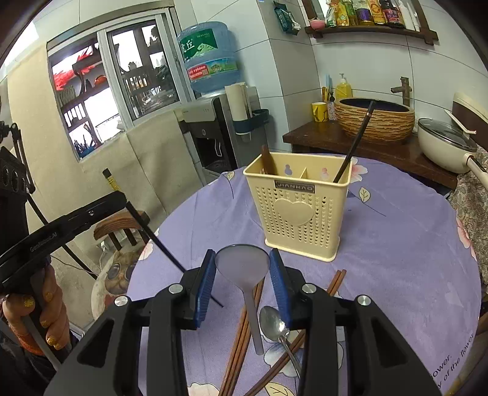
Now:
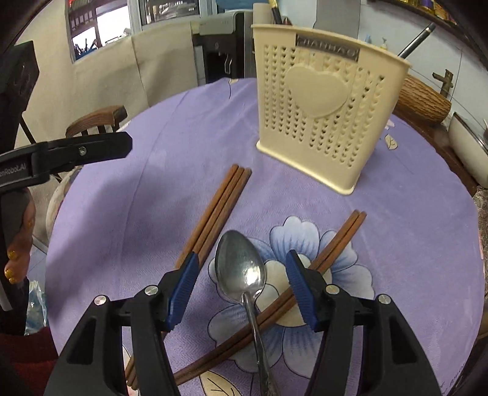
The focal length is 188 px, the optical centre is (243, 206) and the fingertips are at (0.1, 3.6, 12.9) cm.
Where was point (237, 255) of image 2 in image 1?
[270, 318]
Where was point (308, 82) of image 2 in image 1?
[288, 208]
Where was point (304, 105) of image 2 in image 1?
[289, 220]
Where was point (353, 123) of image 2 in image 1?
[321, 224]
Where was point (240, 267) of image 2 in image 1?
[274, 323]
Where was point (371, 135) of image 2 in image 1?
[334, 227]
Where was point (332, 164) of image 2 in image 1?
[316, 247]
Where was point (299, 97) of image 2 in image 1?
[285, 216]
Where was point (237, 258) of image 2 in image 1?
[271, 319]
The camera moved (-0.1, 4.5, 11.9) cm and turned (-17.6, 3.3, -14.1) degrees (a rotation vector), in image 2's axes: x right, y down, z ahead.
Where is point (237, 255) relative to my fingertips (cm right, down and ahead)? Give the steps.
Match in image 1: (270, 318)
Lens distortion: too large to triangulate
Estimated depth: about 14.2 cm
Right of the camera = (x - centre x) * depth / focal length = (237 - 243) * 14.2 / 188 = -0.5 cm
Down from the camera = (y - centre y) * depth / focal length = (255 - 206) * 14.2 / 188 = 3.7 cm
From the fingertips = (right, down, depth) - fingertips = (-0.5, 3.7, 14.2) - (0.1, 3.6, 12.9) = (-0.6, 0.1, 1.3) cm
If I closed now, would that point be between the fingertips? maybe
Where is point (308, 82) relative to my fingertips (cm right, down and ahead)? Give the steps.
Match in image 1: (288, 208)
Lens distortion: too large to triangulate
Estimated depth: about 12.6 cm
Right of the camera: about 5.5 cm
Down from the camera: about -10.5 cm
From the fingertips = (right, down, depth) - fingertips = (5.5, -10.5, 12.6) - (0.1, 3.6, 12.9) = (5.4, -14.1, -0.3) cm
If I closed now, would that point be between the fingertips? no
